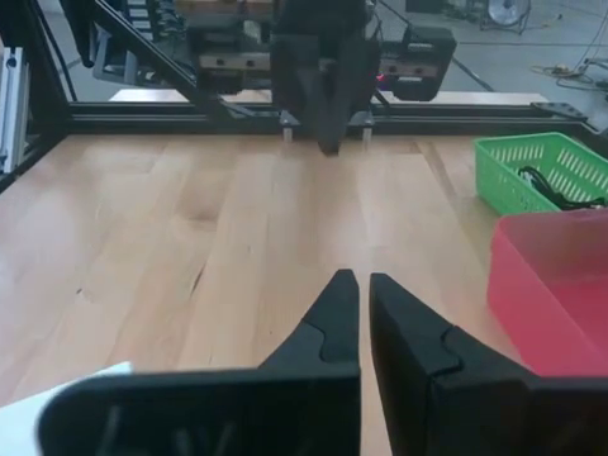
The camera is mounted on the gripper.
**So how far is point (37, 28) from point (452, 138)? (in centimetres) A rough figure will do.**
53

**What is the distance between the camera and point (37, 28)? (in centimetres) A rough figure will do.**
50

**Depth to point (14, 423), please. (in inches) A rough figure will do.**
9

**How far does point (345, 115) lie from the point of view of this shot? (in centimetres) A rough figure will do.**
26

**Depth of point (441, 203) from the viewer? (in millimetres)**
424

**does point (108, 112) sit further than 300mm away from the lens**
yes

